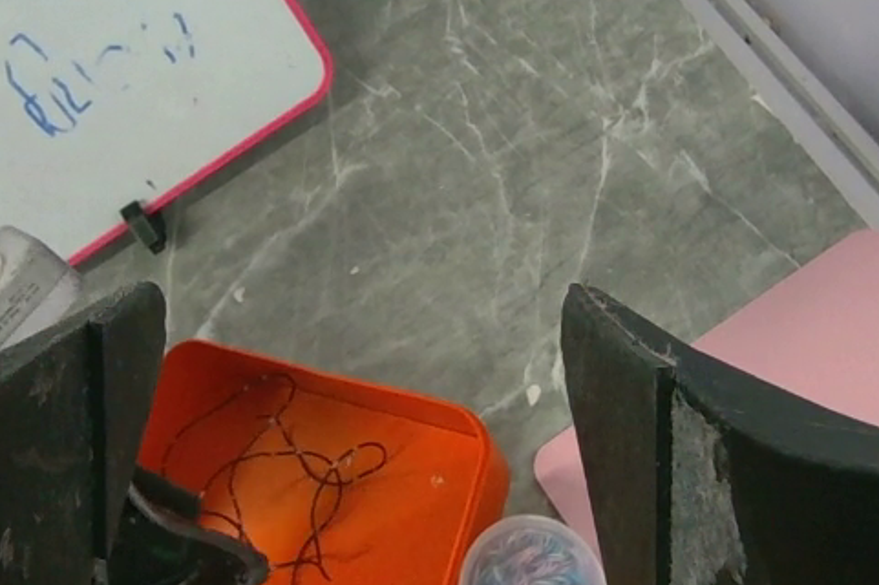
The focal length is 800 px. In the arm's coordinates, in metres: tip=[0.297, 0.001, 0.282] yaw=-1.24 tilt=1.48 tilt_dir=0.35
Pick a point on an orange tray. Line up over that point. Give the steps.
Orange tray: pixel (406, 521)
Where the gripper would land: (531, 554)
Error right in the picture ≈ -0.065 m
Error up in the picture ≈ 0.027 m
Picture right, in the arm's axes = (cos(yaw), sin(yaw)) = (cos(-1.24), sin(-1.24)) = (0.325, -0.946)
Picture up, in the arm's axes = (-sin(yaw), cos(yaw)) = (0.946, 0.325)
Move = error right · picture right + error up · picture up = -0.065 · (0.325, -0.946) + 0.027 · (0.946, 0.325) = (0.004, 0.070) m
Goal = tip + move = (0.297, 0.001) + (0.004, 0.070) = (0.301, 0.071) m
Length of the move = √(0.004² + 0.070²) = 0.070 m
Lined up to begin with (within 0.02 m)? 0.070 ≥ 0.02, so no
